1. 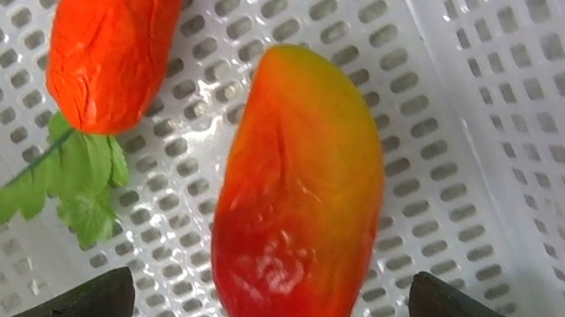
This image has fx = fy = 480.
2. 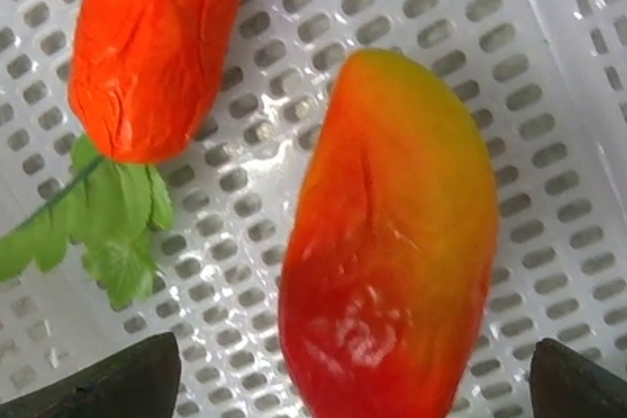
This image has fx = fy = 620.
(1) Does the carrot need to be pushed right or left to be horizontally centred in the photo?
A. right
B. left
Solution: A. right
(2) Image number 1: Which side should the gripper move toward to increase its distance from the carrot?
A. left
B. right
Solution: B. right
